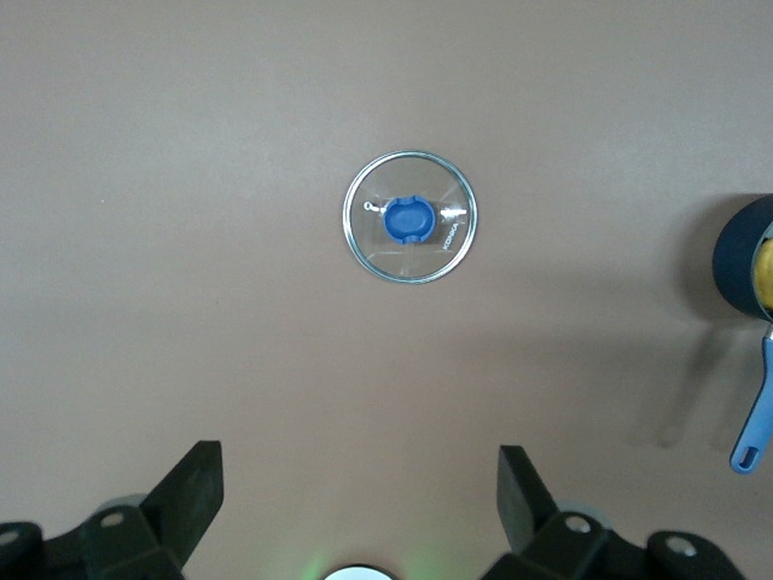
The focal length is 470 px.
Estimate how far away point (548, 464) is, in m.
0.659
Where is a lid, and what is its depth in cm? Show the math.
Position in the image: (411, 218)
Edge pixels: (343, 216), (476, 216)
Apparent size = 476 - 343 = 133 px
Physical size ≈ 17.3 cm
Depth = focal length × physical size / apparent size = 470 × 17.3 / 133 = 61.1 cm
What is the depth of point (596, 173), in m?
0.588
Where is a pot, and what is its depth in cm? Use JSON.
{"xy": [742, 256], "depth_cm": 53.0}
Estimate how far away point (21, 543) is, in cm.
9.5
